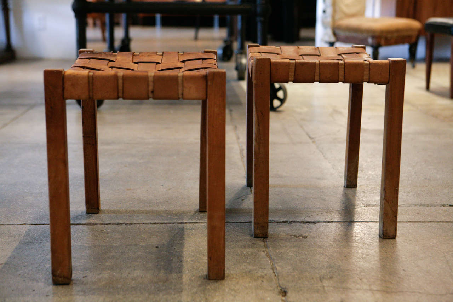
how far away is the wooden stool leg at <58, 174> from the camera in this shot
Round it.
Somewhere near 169 cm.
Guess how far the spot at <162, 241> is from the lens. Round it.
Close to 194 cm.
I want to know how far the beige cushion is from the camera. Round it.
Somewhere near 445 cm.
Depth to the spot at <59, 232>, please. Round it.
About 171 cm.
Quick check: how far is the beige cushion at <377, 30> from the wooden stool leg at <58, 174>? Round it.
My estimate is 310 cm.
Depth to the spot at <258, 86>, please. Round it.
Roughly 187 cm.
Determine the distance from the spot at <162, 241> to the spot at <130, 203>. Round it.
Approximately 29 cm.
